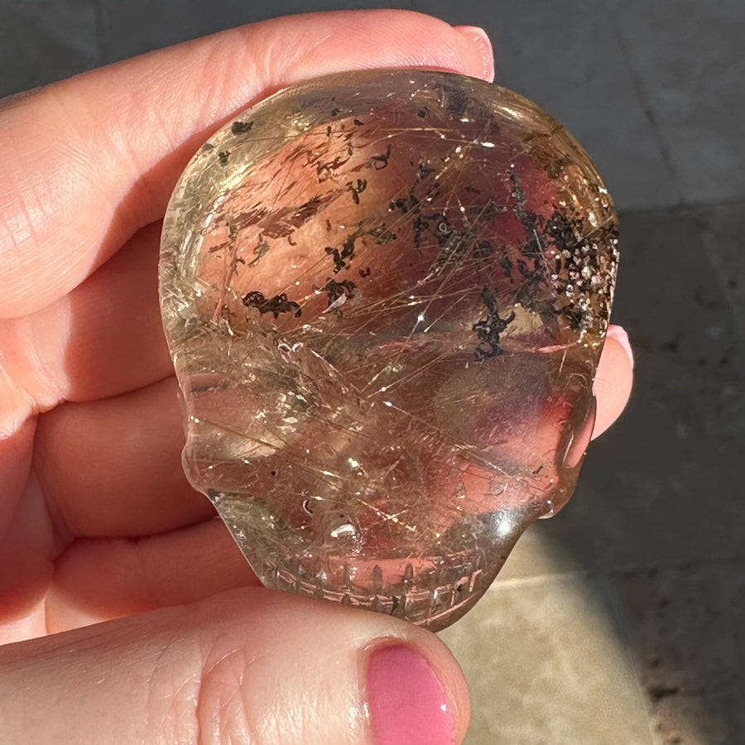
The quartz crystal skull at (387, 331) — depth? 13 centimetres.
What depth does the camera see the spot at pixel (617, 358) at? 17 centimetres.
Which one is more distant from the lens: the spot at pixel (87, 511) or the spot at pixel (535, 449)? The spot at pixel (87, 511).
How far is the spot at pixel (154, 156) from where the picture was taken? 16 centimetres.
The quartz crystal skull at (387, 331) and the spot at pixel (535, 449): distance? 2 centimetres.
